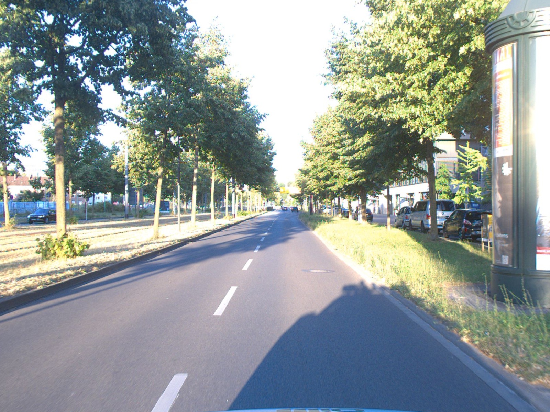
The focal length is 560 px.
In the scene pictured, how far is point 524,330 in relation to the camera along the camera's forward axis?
20.9ft

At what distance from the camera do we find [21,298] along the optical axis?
861 cm

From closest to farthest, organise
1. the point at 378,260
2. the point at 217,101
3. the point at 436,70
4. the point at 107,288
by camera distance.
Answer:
the point at 107,288, the point at 436,70, the point at 378,260, the point at 217,101

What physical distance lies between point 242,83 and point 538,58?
27.2 metres

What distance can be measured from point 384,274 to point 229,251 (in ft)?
28.8

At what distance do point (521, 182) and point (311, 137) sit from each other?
117 feet

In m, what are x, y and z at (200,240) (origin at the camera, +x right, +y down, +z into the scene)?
(-3.34, 1.48, 25.03)

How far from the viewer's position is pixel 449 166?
71.6 m

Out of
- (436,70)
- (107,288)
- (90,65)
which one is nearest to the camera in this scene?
(107,288)

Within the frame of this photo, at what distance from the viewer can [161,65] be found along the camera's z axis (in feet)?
48.9

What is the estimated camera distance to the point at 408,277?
438 inches

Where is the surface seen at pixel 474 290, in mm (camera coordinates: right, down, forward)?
(3587, 1450, 9865)

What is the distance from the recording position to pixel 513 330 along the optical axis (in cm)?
616

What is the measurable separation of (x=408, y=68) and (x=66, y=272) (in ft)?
29.1

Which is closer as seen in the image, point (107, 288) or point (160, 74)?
point (107, 288)

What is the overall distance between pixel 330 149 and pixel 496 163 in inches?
1227

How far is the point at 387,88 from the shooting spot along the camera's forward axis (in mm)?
14257

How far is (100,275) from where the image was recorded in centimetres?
1229

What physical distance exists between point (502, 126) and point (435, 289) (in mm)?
2851

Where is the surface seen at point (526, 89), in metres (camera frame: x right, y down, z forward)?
(3.73, -1.65, 8.12)

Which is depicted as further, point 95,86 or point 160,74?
point 160,74

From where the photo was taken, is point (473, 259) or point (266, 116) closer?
point (473, 259)

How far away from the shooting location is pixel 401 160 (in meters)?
26.8
